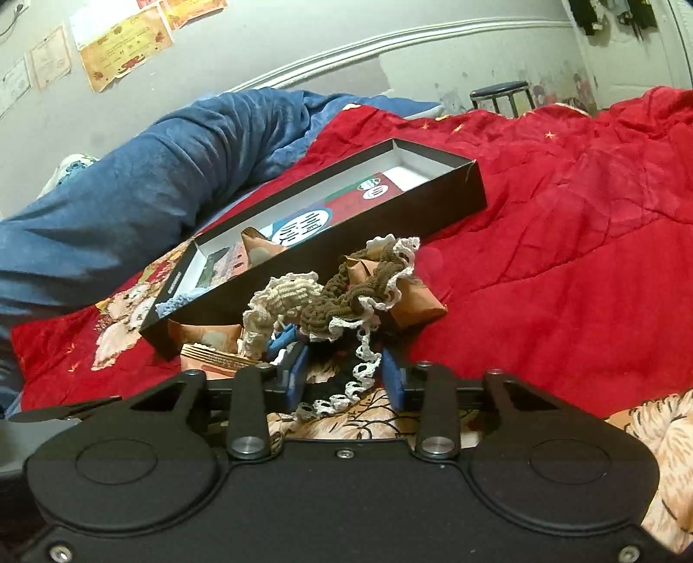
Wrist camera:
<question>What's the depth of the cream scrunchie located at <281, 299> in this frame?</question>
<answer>Approx. 0.149 metres.</answer>
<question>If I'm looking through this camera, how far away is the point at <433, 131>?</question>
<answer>Approx. 0.532 metres.</answer>
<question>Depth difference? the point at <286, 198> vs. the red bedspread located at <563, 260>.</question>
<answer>Approx. 0.289 metres.</answer>
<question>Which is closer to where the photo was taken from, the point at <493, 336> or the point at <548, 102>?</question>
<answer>The point at <493, 336>.</answer>
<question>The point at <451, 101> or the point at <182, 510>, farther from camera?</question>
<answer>The point at <451, 101>.</answer>
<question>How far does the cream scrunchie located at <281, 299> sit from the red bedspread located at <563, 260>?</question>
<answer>Approx. 0.159 metres.</answer>
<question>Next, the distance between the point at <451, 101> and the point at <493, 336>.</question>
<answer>Approx. 1.726 metres.</answer>
